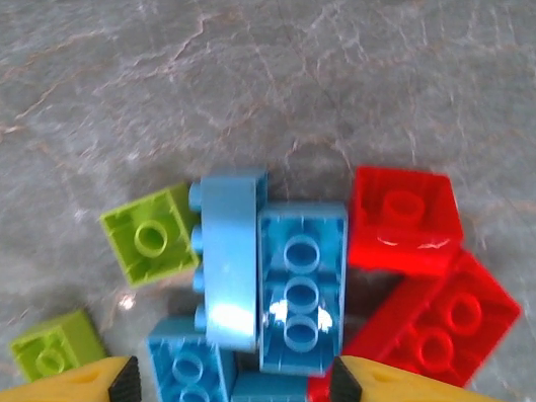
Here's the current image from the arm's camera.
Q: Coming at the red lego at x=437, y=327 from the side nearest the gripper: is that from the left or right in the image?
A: left
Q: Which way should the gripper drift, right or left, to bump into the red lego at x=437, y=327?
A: right
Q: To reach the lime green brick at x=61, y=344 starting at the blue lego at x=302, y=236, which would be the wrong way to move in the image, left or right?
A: right
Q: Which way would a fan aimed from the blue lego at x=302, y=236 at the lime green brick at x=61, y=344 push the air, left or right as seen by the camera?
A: left
